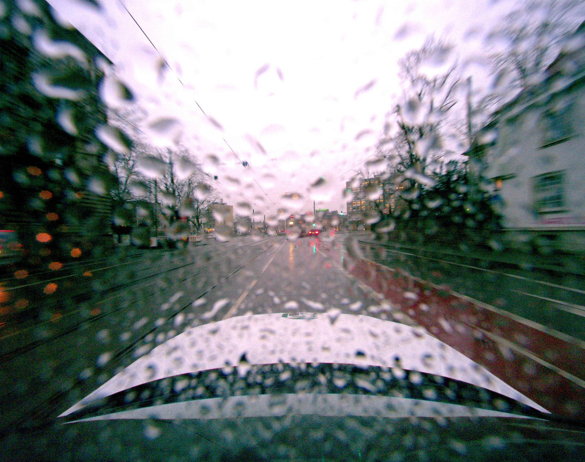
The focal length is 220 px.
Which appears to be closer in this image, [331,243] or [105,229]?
[105,229]

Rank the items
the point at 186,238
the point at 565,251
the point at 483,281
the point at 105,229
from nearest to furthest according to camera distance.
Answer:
the point at 483,281 → the point at 565,251 → the point at 105,229 → the point at 186,238

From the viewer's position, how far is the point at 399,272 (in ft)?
25.0

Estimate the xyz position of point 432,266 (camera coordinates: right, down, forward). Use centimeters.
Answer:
(544, 144, 877)

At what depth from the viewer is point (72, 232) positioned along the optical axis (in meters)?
18.5

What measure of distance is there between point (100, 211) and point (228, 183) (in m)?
16.7

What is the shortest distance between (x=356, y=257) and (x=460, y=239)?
30.1 feet

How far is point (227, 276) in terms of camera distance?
742 cm

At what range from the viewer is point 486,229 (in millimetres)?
13391

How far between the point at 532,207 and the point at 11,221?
31714mm

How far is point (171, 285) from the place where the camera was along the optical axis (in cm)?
638

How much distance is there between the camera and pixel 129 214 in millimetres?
28614

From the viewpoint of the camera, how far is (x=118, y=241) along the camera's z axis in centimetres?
2757

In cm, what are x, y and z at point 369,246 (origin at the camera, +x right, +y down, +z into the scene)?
(762, 168, 2279)

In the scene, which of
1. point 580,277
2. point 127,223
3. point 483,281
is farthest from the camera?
point 127,223

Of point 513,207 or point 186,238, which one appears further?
point 186,238

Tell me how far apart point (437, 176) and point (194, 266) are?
24.6 metres

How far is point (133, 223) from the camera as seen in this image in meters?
28.8

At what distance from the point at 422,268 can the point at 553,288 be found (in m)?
3.36

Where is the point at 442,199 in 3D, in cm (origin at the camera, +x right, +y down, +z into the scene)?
(1314, -264, 1976)

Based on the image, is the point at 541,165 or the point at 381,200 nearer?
the point at 541,165

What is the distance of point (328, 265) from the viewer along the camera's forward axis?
9451 millimetres

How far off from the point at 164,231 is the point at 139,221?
8085 millimetres
